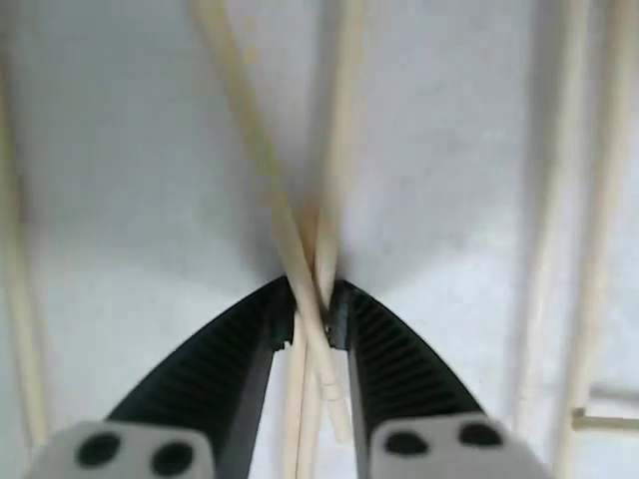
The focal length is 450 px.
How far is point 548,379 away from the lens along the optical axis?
14.9cm

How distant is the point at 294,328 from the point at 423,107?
7.3 cm

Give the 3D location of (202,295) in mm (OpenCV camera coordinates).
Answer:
(-39, 17, 140)

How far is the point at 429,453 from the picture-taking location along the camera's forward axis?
0.07 metres

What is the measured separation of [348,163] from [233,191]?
33mm

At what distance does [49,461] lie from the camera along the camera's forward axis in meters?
0.07

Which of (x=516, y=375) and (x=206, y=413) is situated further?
(x=516, y=375)

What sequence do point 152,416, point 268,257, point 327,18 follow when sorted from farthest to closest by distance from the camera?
point 268,257 → point 327,18 → point 152,416

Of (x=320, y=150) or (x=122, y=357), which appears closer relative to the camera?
(x=320, y=150)

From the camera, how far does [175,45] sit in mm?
110

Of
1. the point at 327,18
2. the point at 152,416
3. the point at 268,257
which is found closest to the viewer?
the point at 152,416

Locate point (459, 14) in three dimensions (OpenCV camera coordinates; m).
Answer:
(0.030, -0.053, 0.105)

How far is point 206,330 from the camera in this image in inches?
4.20

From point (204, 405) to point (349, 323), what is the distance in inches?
1.59

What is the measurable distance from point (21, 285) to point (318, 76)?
0.364 ft

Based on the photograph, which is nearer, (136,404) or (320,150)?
(136,404)

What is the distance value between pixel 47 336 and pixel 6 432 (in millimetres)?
47

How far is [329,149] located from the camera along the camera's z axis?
121 mm

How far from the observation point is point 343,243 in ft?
0.43

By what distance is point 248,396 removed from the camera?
0.10 metres

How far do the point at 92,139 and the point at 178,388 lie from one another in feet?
0.23

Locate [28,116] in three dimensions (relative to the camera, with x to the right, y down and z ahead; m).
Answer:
(-0.079, -0.032, 0.118)

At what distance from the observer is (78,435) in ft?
0.24
